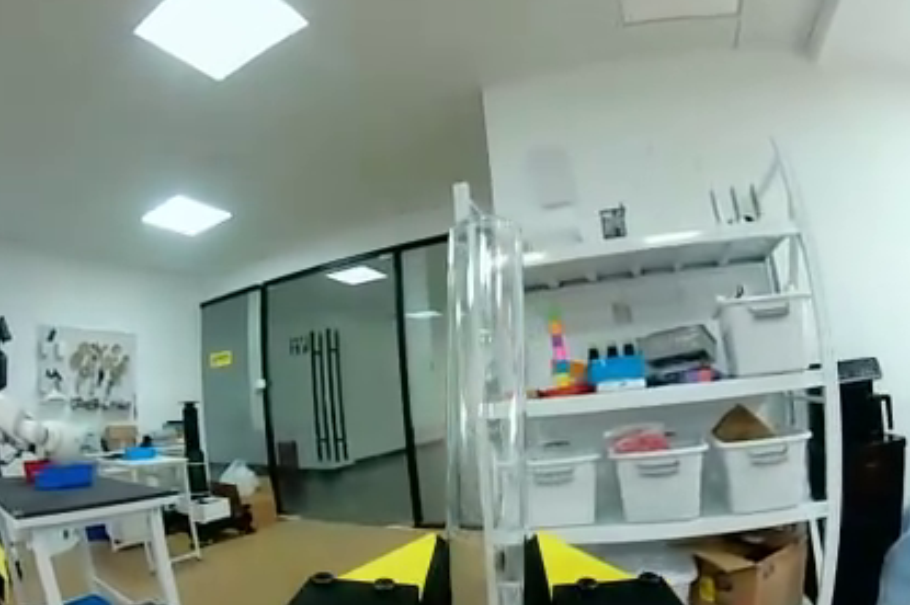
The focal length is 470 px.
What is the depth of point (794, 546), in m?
1.214
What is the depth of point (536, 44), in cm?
177.6
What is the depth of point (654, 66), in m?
1.756
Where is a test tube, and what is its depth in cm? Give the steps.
Position in the image: (474, 288)
Endpoints: (448, 531), (525, 531)
Size in pixels = 525 - 448 = 77 px
Real size ≈ 1.6 cm
Distance from the camera = focal length × real size / size in pixels = 470 × 1.6 / 77 = 9.8 cm
